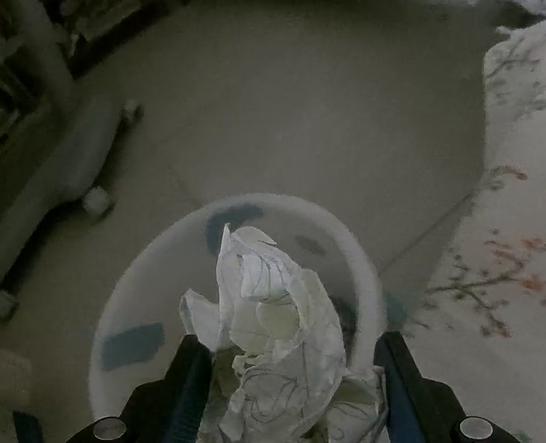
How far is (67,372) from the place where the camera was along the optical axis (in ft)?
2.150

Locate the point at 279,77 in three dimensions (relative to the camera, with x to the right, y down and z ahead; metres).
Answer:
(0.012, -0.305, 0.900)

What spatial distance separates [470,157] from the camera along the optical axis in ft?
1.998

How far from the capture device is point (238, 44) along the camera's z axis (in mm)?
1062

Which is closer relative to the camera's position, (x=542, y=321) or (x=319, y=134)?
(x=542, y=321)

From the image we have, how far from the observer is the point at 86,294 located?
741mm

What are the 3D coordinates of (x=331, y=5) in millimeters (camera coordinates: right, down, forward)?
(142, -549, 1020)

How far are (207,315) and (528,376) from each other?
0.137 meters

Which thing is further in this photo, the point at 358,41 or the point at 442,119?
the point at 358,41

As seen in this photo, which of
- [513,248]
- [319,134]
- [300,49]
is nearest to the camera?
[513,248]

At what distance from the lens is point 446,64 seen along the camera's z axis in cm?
74.0

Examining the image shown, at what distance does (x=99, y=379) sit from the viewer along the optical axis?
0.821ft

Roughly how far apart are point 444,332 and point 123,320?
20.6 centimetres

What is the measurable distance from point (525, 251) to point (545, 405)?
0.073 metres

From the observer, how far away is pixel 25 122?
1.283m

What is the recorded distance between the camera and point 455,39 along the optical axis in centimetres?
77.3

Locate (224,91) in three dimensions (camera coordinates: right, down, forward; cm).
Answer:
(-11.0, -28.9, 95.2)

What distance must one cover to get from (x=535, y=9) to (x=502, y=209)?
1.235ft

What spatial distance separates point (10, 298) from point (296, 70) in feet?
2.507

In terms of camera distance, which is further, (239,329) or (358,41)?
(358,41)

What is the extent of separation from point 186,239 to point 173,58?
1.005 m

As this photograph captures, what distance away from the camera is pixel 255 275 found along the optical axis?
0.097 meters

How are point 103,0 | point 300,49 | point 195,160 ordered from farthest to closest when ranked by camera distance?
point 103,0, point 300,49, point 195,160
